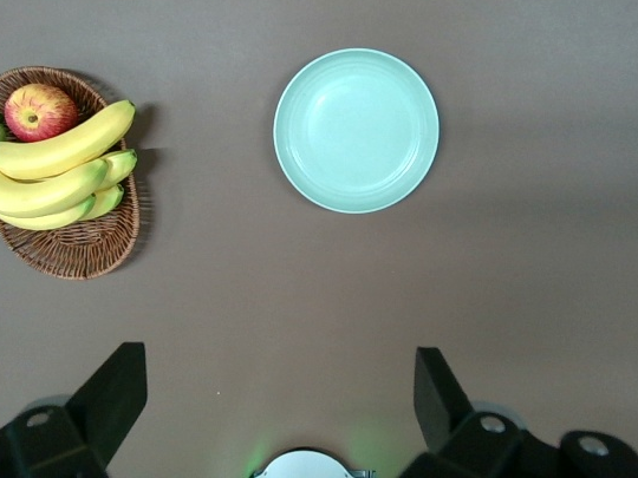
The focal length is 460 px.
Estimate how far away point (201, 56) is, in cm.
56.5
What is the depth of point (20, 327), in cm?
68.6
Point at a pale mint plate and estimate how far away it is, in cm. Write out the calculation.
Pixel: (355, 129)
Edge pixels: (273, 131), (440, 131)
Size in the image = 440 − 273 = 167 px
True size ≈ 20.0 cm
Depth = focal length × true size ÷ size in the image = 460 × 20.0 ÷ 167 = 55.1 cm
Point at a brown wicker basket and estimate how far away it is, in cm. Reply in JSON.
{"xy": [69, 257], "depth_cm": 63.1}
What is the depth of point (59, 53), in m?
0.57
